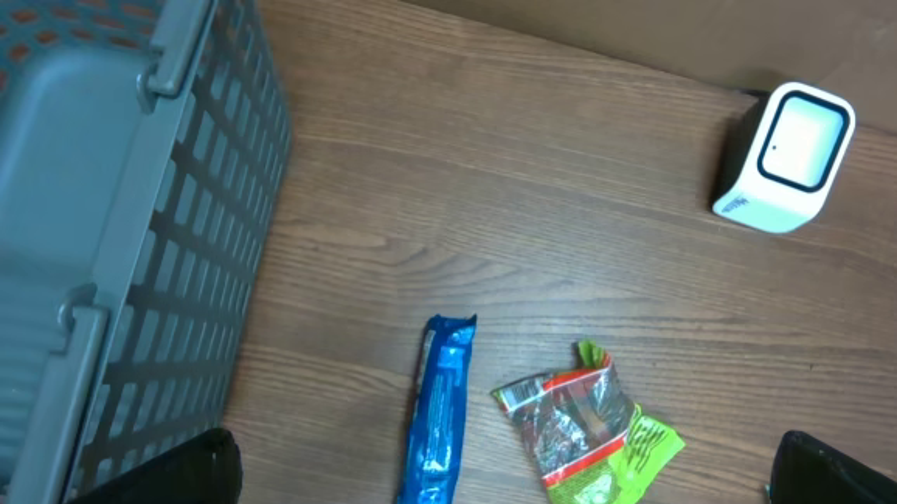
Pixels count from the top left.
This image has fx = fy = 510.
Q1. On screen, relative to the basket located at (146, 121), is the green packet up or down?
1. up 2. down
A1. 2.

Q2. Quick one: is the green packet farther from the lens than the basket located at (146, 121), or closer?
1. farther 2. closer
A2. 1.

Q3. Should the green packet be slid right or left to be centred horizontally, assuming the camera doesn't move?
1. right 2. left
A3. 2.

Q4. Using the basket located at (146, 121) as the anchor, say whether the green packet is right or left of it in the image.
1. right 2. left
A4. 1.

